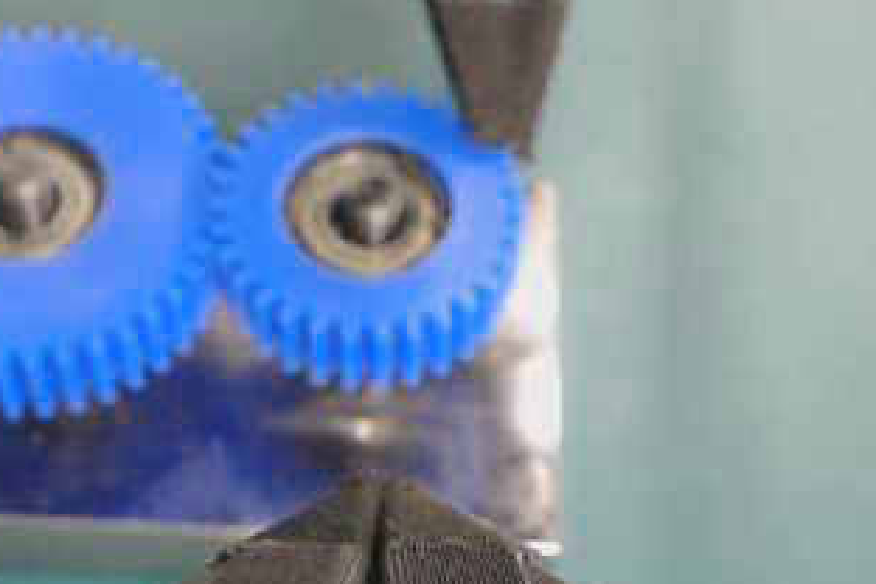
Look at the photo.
To grasp the small gear at (360, 217), the gripper must open about 6 centimeters.
The depth at the small gear at (360, 217) is 34 centimeters.
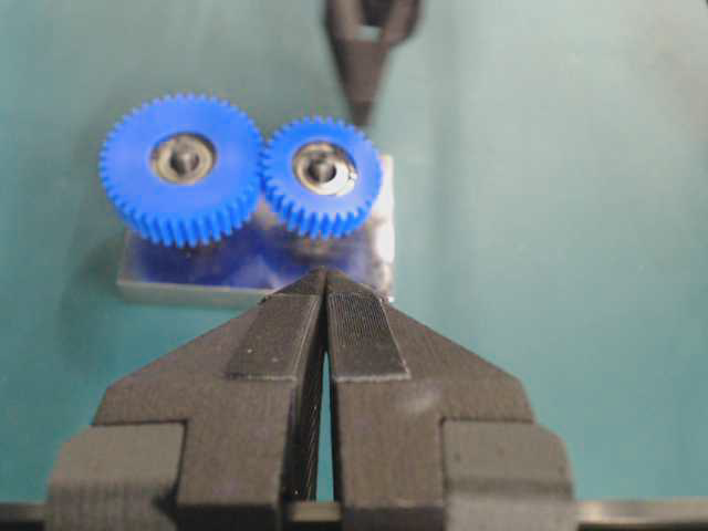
To grasp the larger blue gear at (170, 215), the gripper must open about 7 centimeters.
The depth at the small gear at (321, 166) is 34 centimeters.
